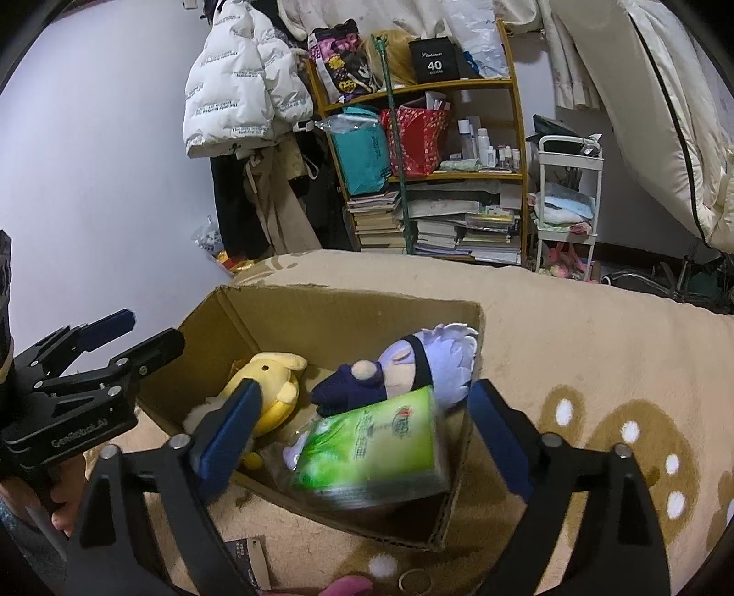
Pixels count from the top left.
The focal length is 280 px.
### camera to the tissue pack at pixel (372,452) distance pls
Report lengths in inches.
4.6 inches

### Report the depth value at the spot at pixel (391,262). Report lengths in inches.
17.9 inches

### Would you say the spot at pixel (215,272) sits under 65 inches away from the camera? Yes or no?
Yes

### Range to the spot at pixel (303,311) in inches?
9.1 inches

### From this vantage point, how far off is the spot at pixel (588,348) in inches?
9.2 inches

### Taking 4 inches as the threshold, is the spot at pixel (471,482) beyond it from the camera? Yes or no?
Yes

### I'm trying to tell which is farther from the camera, the spot at pixel (157,365) or the spot at pixel (353,105).
The spot at pixel (353,105)

### Straight-line distance, the tissue pack at pixel (372,452) to the spot at pixel (215,272) in inches?
52.4 inches

